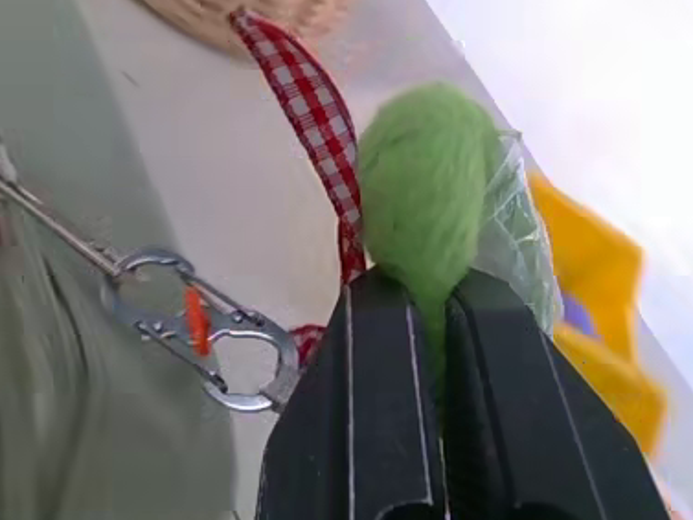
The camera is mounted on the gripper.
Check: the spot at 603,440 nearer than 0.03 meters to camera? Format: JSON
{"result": false}
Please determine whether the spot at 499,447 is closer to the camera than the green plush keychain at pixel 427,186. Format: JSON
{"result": true}
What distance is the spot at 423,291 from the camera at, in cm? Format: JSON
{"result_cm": 8.7}
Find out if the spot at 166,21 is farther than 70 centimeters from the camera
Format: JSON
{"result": false}
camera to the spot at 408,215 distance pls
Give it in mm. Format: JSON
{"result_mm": 89}
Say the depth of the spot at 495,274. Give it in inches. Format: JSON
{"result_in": 3.9}
